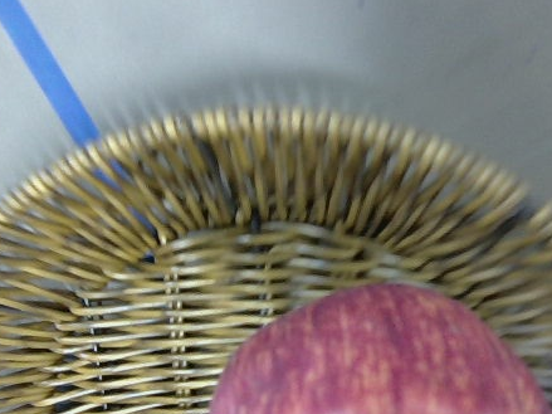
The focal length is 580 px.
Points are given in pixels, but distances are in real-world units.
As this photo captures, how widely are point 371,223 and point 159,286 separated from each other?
0.08m

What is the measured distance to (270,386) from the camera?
0.326 ft

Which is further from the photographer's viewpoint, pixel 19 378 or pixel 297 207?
pixel 19 378

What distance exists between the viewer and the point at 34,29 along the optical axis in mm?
203

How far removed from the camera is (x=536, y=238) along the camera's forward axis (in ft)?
0.52

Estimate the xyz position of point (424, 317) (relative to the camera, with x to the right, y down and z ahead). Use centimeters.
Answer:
(2.8, 2.1, 10.6)

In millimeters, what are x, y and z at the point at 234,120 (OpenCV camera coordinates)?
(-11, -24, 161)

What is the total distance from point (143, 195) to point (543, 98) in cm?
13.1

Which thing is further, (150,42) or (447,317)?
(150,42)

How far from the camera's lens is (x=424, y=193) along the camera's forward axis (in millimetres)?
165

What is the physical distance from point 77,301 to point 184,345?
41 mm

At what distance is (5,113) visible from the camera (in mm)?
210

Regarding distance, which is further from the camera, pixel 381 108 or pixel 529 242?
pixel 381 108

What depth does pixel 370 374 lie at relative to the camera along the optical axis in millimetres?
94

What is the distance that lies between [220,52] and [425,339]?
12.9 centimetres

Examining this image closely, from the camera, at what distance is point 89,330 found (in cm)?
21.2

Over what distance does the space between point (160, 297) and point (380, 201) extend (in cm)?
8.5

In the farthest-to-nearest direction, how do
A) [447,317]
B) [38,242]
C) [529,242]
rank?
[38,242] > [529,242] > [447,317]

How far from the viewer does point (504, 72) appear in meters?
0.18

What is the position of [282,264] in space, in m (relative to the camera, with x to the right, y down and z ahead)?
(0.002, 0.020, 0.201)

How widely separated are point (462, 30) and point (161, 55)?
0.324 feet

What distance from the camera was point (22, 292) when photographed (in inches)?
7.73

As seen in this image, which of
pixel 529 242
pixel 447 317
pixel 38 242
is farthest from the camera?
pixel 38 242
